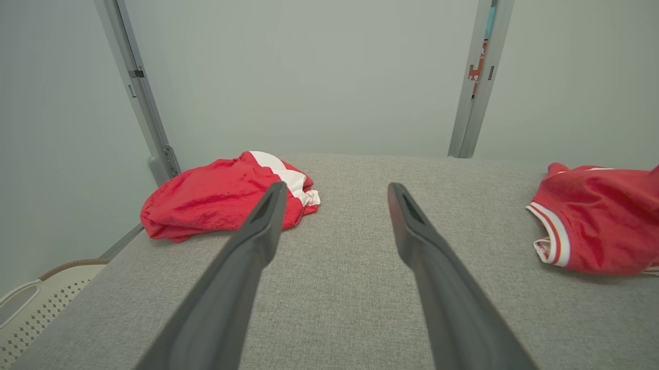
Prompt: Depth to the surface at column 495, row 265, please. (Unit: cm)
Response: 24.2 cm.

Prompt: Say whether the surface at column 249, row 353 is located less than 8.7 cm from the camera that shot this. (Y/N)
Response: N.

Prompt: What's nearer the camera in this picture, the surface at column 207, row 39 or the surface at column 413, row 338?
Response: The surface at column 413, row 338.

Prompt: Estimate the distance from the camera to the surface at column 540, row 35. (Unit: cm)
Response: 58.8 cm.

